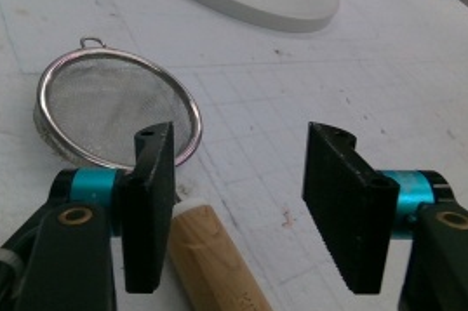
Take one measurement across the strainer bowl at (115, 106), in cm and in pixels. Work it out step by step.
True size ≈ 7.0 cm
Edge pixels: (38, 82), (197, 147)
Size in the image = √((197 − 38)² + (147 − 82)²) = 172 px
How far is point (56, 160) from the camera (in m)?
0.143
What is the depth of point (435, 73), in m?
0.352
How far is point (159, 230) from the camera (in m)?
0.079
